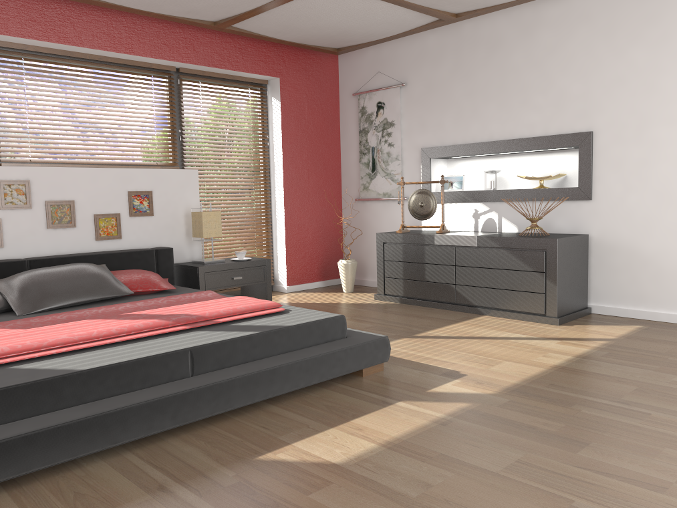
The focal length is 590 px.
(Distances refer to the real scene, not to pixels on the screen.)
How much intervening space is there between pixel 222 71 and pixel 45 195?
1987 millimetres

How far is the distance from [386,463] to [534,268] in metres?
2.59

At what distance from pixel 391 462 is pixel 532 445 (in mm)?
538

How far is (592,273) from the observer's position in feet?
14.8

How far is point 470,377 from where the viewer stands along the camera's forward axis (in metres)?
3.00

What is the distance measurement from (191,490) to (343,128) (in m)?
4.90

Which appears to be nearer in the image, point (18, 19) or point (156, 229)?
point (18, 19)

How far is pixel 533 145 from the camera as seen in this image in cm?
474

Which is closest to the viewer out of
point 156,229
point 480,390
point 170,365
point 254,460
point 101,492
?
point 101,492

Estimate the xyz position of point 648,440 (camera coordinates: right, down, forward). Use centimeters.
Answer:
(115, 69, 219)

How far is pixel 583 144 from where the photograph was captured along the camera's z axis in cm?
446

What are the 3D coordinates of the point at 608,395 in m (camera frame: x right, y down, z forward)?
(1.22, 0.64, 2.68)

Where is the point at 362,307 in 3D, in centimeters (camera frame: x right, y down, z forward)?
(20, 45, 503)

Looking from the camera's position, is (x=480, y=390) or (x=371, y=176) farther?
(x=371, y=176)

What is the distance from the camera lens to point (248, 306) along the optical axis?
3.18 meters

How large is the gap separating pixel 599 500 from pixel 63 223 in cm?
389

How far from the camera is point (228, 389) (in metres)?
2.45

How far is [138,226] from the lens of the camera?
15.5 ft

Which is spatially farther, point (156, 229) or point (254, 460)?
point (156, 229)

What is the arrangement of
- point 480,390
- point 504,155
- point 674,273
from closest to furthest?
point 480,390 < point 674,273 < point 504,155

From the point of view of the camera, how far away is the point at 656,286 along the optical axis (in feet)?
13.7

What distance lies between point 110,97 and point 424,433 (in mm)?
3834

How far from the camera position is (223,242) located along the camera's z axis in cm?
561
